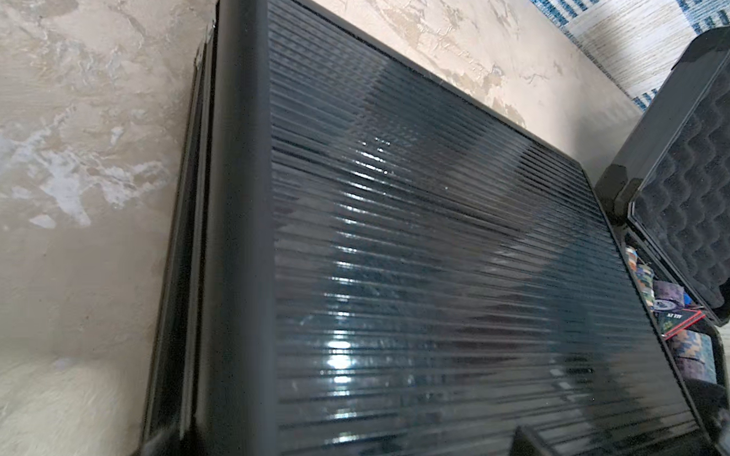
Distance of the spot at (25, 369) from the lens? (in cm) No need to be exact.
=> 13 cm.
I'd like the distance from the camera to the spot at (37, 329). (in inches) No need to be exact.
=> 5 in.
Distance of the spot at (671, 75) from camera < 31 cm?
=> Nope.
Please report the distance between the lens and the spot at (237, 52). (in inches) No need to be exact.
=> 5 in.
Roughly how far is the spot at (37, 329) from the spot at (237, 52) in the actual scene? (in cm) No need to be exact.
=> 12 cm.
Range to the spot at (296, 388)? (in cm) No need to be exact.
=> 10 cm.
